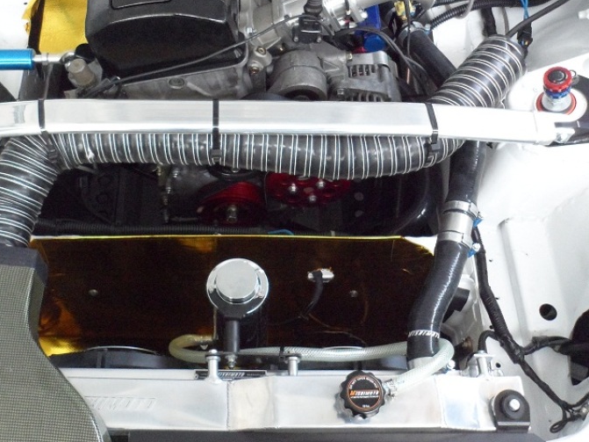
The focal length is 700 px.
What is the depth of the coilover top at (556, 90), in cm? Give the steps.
Edges: (556, 65), (556, 113)
Physical span ≈ 6.7 cm
Apparent span = 113 - 65 = 48 px
Depth = focal length · physical span / apparent span = 700 · 6.7 / 48 = 97.7 cm
